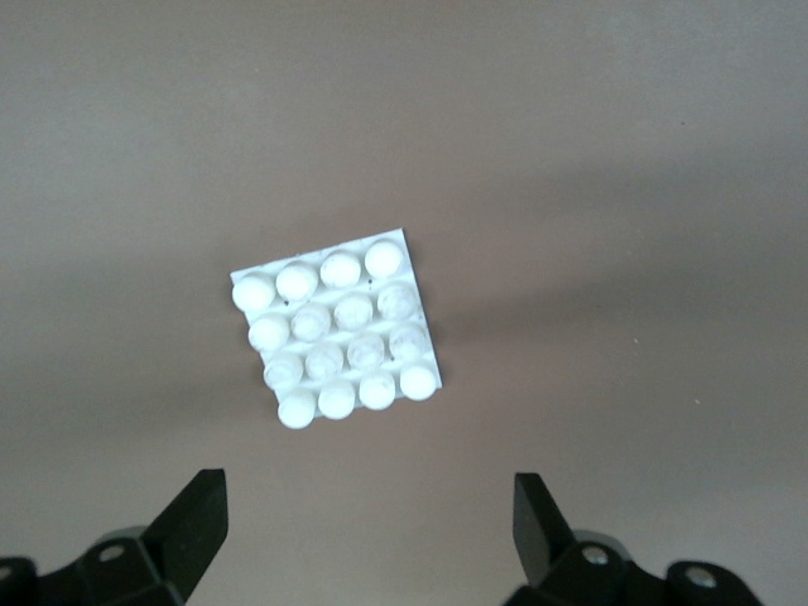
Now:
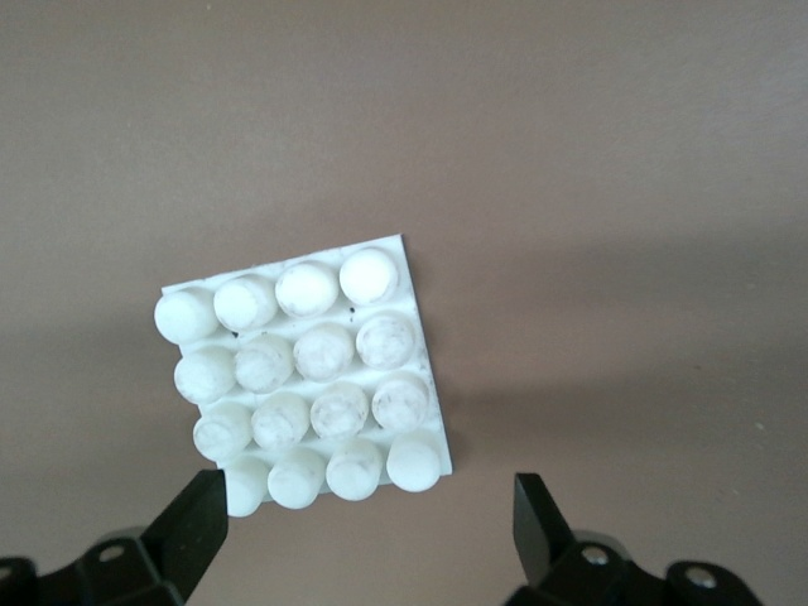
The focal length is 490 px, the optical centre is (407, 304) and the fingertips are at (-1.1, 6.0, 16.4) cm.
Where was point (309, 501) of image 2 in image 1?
[348, 413]
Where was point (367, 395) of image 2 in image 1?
[383, 338]
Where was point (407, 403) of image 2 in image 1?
[413, 342]
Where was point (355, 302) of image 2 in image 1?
[375, 277]
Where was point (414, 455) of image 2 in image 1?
[418, 375]
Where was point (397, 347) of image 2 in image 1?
[405, 306]
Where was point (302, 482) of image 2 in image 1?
[343, 400]
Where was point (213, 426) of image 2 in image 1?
[279, 367]
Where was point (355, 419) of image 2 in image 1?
[378, 355]
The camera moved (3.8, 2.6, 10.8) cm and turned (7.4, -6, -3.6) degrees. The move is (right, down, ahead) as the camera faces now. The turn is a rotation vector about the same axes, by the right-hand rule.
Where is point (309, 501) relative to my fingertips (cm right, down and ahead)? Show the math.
Same point in image 1: (348, 413)
Lens distortion: small
Without the rotation = (348, 413) rotated by (-7.4, 6, 3.6) degrees = (389, 478)
Shift in x = 389 - 309 = 80 px
Pixels from centre = 389 - 407 = -18 px
Depth = (focal length * move right - pixels from centre * move ahead) / shift = (490 * 3.8 - (-18) * 10.8) / 80 = (1862 - (-194.4)) / 80 = 2056.4 / 80 = 25.7 cm
Right of the camera = (x - centre x) * depth / focal length = (309 - 407) * 25.7 / 490 = -5.1 cm
Down from the camera = (y - centre y) * depth / focal length = (501 - 304) * 25.7 / 490 = 10.3 cm
From the fingertips = (right, down, depth) - fingertips = (-5.1, 10.3, 25.7) - (-1.1, 6.0, 16.4) = (-4.0, 4.3, 9.3) cm
Would the fingertips close on that exact spot? no
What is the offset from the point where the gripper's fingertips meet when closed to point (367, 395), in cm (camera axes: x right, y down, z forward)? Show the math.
Same point in image 1: (383, 338)
Lens distortion: small
Without the rotation = (383, 338) rotated by (-7.4, 6, 3.6) degrees = (430, 403)
Shift in x = 430 - 367 = 63 px
Pixels from centre = 430 - 407 = 23 px
Depth = (focal length * move right - pixels from centre * move ahead) / shift = (490 * 3.8 - 23 * 10.8) / 63 = (1862 - 248.4) / 63 = 1613.6 / 63 = 25.6 cm
Right of the camera = (x - centre x) * depth / focal length = (367 - 407) * 25.6 / 490 = -2.1 cm
Down from the camera = (y - centre y) * depth / focal length = (395 - 304) * 25.6 / 490 = 4.8 cm
From the fingertips = (right, down, depth) - fingertips = (-2.1, 4.8, 25.6) - (-1.1, 6.0, 16.4) = (-1.0, -1.2, 9.2) cm
Would the fingertips close on that exact spot? no
